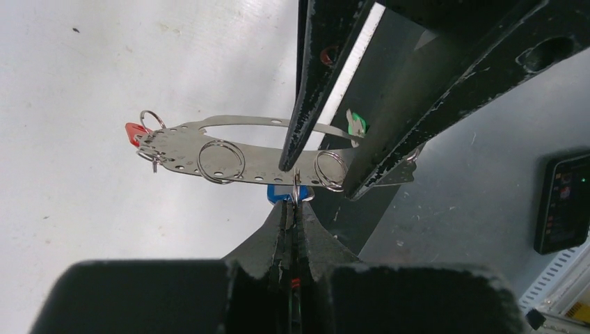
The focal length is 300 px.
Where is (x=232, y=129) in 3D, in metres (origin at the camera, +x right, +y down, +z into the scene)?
(-0.076, -0.046, 0.346)

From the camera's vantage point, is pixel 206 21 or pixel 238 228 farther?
pixel 238 228

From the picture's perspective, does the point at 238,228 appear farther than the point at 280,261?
Yes

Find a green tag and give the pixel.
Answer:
(356,120)

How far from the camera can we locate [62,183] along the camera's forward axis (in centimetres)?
34.4

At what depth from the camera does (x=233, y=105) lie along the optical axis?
0.334m

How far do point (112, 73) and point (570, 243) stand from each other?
0.679m

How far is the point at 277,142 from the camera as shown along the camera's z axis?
0.356 metres

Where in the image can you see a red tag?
[134, 133]

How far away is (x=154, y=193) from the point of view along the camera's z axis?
362mm

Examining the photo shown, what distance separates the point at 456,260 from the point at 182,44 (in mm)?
482

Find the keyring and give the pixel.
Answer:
(201, 162)

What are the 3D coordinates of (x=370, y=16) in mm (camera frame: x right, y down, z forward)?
(75, -162, 318)

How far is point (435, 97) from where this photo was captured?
0.080m

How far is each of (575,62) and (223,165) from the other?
0.460 metres

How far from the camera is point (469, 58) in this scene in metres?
0.071

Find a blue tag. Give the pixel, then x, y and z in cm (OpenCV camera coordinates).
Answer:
(278, 194), at (-1.0, 1.1, 13.9)

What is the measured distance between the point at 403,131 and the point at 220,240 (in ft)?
1.154

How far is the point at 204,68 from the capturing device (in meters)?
0.316

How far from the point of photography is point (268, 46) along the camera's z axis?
12.42 inches
